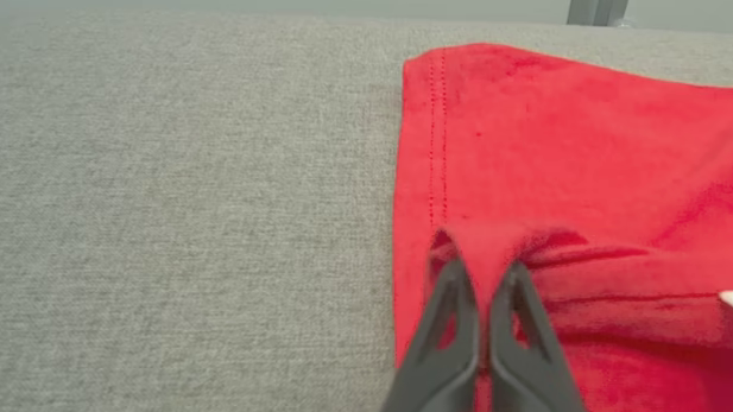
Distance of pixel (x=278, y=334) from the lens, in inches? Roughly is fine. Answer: 6
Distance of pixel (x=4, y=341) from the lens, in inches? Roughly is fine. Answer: 7
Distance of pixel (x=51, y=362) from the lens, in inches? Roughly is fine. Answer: 6
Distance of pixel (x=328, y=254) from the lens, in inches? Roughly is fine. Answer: 7
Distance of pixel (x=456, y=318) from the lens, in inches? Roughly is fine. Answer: 3
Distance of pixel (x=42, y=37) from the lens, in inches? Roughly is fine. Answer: 12
